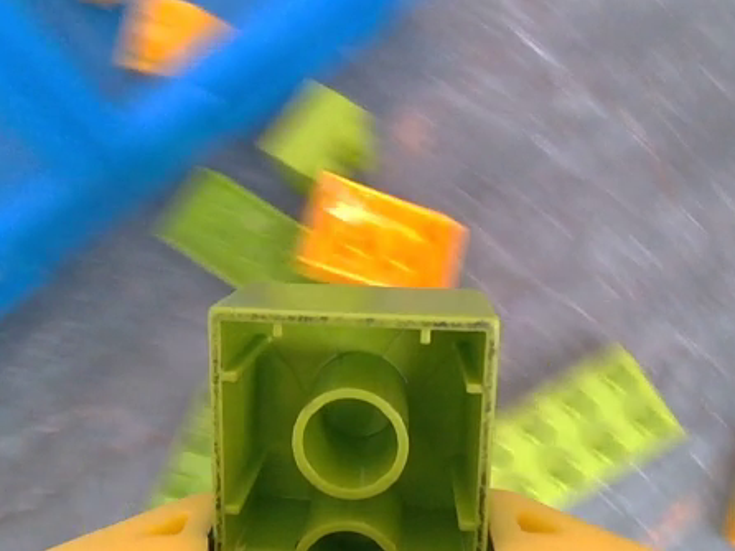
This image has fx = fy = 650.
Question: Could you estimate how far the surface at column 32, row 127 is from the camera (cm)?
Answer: 18.4 centimetres or so.

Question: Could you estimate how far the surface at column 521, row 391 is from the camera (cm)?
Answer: 23.2 centimetres or so.

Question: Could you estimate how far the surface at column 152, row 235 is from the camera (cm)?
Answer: 25.3 centimetres or so.

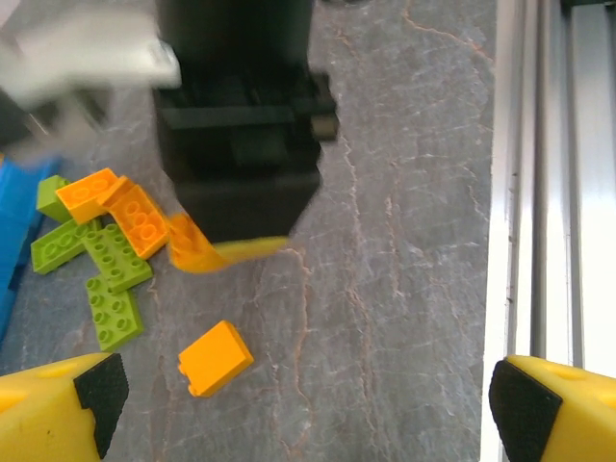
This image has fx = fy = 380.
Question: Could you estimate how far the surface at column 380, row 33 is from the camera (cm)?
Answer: 35.5 centimetres or so.

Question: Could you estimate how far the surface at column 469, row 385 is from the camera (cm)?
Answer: 21.3 centimetres or so.

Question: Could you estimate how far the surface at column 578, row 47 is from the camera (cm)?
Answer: 28.9 centimetres or so.

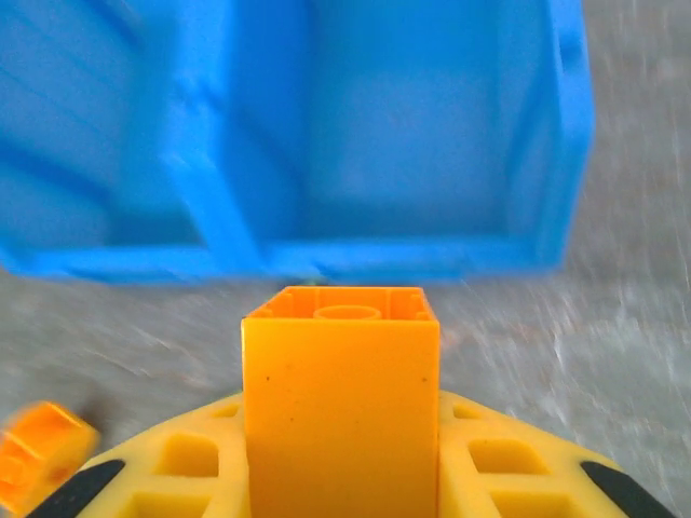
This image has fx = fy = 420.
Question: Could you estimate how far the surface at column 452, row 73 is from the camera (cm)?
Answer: 27.6 centimetres or so.

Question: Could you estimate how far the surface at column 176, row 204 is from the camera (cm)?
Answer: 30.0 centimetres or so.

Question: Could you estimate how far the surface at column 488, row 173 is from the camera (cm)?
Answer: 25.5 centimetres or so.

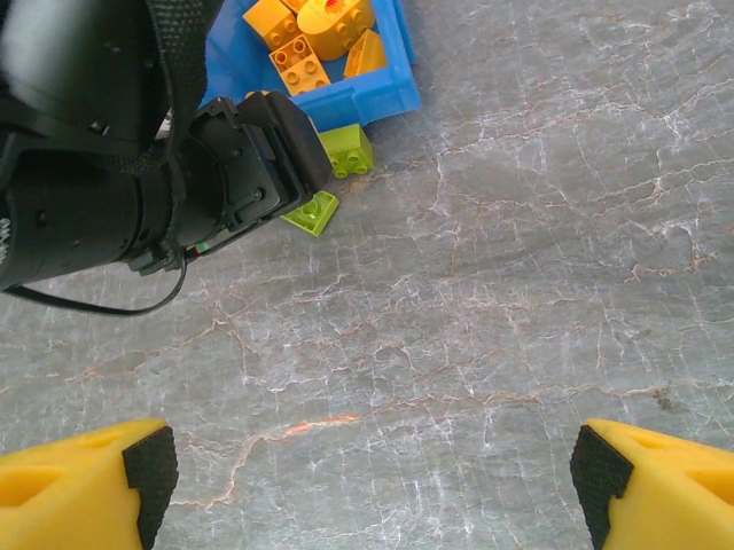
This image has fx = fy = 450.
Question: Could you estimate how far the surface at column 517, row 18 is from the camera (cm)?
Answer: 33.8 centimetres or so.

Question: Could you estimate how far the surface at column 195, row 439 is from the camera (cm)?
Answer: 32.0 centimetres or so.

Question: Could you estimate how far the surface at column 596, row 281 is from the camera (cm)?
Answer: 26.6 centimetres or so.

